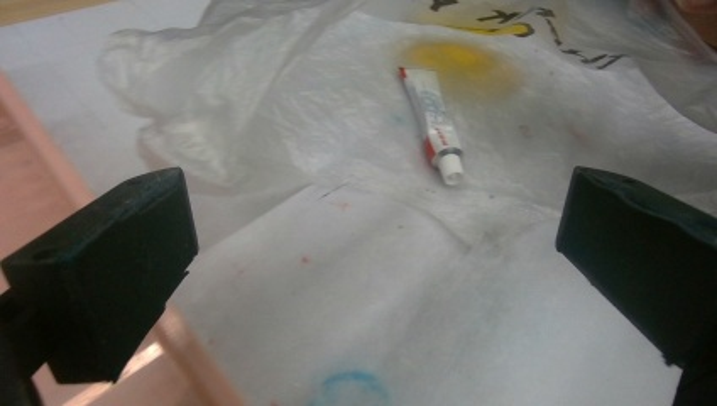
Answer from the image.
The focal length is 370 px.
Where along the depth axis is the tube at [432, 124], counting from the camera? 26.1cm.
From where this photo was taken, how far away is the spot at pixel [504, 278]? 21.3cm.
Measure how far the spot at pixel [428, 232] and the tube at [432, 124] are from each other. 8.3cm.
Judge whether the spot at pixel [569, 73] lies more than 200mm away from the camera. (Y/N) Y.
